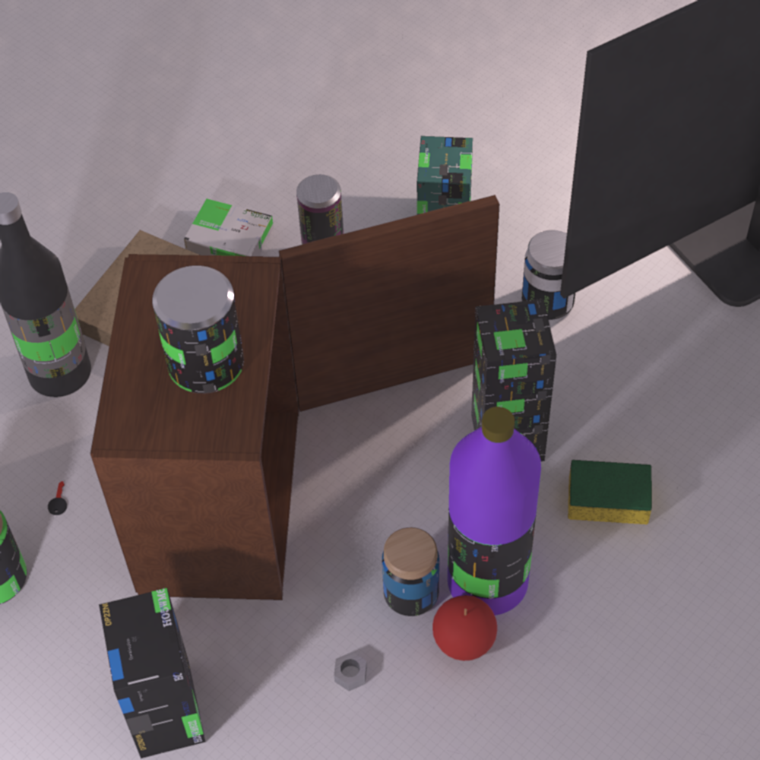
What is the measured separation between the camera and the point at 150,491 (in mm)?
1513

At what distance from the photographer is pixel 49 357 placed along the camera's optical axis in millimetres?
1786

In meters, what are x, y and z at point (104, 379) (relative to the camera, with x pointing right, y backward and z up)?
(-0.267, -1.518, 0.000)

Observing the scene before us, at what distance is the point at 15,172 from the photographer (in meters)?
2.059

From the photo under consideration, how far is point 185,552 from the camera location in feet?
5.282

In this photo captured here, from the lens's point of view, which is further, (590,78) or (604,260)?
(604,260)

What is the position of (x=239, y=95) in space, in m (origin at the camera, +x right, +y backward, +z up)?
(-0.190, -2.130, 0.386)

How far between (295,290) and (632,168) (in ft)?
1.276

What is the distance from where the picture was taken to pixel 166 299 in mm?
1433

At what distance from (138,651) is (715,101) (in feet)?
2.740

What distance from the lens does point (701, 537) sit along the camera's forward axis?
172.1 cm

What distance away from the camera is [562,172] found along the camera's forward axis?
2035mm

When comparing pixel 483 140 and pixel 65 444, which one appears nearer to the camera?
pixel 65 444

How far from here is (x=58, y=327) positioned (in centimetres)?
175.5

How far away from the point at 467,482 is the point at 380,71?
2.783 feet

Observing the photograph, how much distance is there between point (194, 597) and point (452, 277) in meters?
0.445

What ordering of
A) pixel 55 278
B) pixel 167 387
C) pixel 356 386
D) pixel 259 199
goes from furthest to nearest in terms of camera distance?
pixel 259 199
pixel 356 386
pixel 55 278
pixel 167 387

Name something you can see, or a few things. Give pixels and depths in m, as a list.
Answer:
- jar (546, 273): 1.823 m
- can (199, 329): 1.419 m
